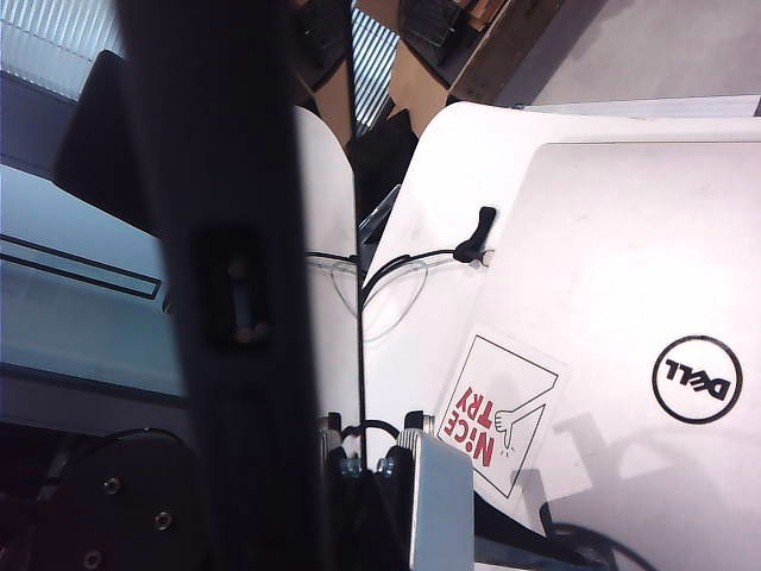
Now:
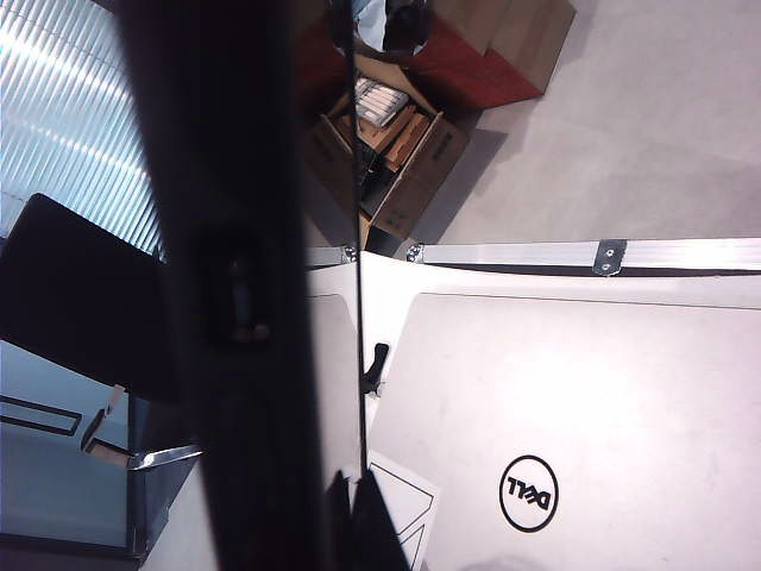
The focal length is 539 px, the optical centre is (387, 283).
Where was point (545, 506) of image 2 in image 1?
[720, 395]
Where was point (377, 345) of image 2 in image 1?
[482, 209]
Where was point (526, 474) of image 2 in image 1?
[693, 357]
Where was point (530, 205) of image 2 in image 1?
[639, 69]
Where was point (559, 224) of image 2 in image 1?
[673, 92]
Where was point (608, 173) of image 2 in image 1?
[740, 30]
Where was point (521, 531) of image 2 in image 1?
[682, 421]
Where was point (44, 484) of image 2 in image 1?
[131, 342]
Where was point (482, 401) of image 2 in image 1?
[631, 271]
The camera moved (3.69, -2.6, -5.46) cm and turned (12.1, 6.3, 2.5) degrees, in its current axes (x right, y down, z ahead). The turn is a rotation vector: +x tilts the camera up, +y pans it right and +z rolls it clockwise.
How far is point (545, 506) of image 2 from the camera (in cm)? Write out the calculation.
Match in image 1: (720, 395)
Lens distortion: small
With the camera's turn undone = (720, 395) rotated by (-12.1, -6.3, -2.5) degrees = (668, 496)
Shift in x = 668 − 545 = 123 px
Pixels from centre = 668 − 387 = 281 px
Depth = (focal length × move right − pixels from centre × move ahead) ÷ shift = (539 × 3.69 − 281 × (-5.46)) ÷ 123 = (1988.91 − (-1534.26)) ÷ 123 = 3523.17 ÷ 123 = 28.6 cm
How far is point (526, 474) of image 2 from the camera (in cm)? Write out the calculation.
Match in image 1: (693, 357)
Lens distortion: small
With the camera's turn undone = (693, 357) rotated by (-12.1, -6.3, -2.5) degrees = (637, 458)
Shift in x = 637 − 526 = 111 px
Pixels from centre = 637 − 387 = 250 px
Depth = (focal length × move right − pixels from centre × move ahead) ÷ shift = (539 × 3.69 − 250 × (-5.46)) ÷ 111 = (1988.91 − (-1365)) ÷ 111 = 3353.91 ÷ 111 = 30.2 cm
